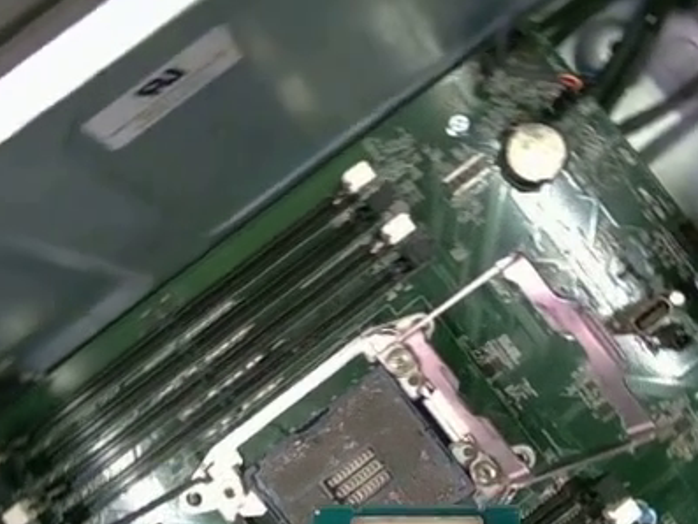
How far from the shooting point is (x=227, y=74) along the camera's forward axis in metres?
0.142

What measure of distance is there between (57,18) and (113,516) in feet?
0.608

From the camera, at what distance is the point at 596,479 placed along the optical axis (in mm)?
212

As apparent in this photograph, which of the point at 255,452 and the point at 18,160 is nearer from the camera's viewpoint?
the point at 18,160

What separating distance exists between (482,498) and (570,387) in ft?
0.157

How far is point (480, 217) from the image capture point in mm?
238

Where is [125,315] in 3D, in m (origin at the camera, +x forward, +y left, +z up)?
(0.237, 0.075, -0.018)

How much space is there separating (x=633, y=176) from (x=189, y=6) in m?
0.191

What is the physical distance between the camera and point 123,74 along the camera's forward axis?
11.5 cm

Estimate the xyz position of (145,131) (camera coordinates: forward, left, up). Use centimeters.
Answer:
(13.9, 3.9, 2.5)

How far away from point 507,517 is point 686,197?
0.517ft

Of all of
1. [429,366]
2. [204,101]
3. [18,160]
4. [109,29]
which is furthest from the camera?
[429,366]

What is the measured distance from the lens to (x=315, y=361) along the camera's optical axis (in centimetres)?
23.3

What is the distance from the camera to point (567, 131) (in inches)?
9.51

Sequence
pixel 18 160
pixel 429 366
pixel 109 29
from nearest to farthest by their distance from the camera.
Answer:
pixel 109 29 < pixel 18 160 < pixel 429 366

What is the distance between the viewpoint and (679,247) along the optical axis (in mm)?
236

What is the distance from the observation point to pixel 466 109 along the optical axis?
9.57 inches

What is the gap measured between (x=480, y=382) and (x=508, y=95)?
9.9cm

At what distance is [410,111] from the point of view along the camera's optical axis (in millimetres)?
244

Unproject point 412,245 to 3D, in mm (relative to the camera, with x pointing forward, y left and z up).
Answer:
(230, -21, 5)

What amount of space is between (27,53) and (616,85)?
217 millimetres

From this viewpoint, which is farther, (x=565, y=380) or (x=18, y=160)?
(x=565, y=380)

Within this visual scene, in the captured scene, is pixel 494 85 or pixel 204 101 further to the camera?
pixel 494 85
